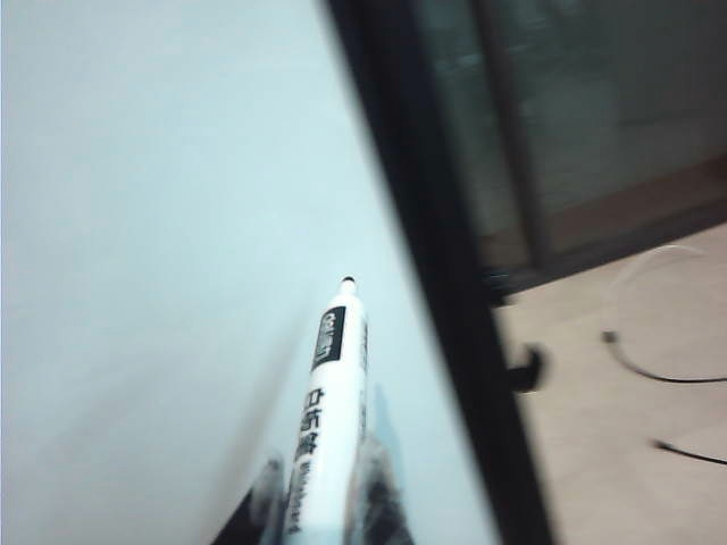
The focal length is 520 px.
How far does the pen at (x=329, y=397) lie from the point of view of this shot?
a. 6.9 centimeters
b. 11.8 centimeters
b. 11.8 centimeters
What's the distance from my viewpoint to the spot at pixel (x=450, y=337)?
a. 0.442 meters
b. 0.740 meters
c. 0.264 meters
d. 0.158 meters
c. 0.264 meters
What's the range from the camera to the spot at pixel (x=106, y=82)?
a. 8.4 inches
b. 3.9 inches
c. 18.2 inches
a. 8.4 inches
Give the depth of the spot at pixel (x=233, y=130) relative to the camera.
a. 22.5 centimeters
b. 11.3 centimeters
a. 22.5 centimeters
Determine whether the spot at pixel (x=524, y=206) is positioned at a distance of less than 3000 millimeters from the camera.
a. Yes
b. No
a. Yes
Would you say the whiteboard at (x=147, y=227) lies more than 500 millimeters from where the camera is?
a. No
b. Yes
a. No
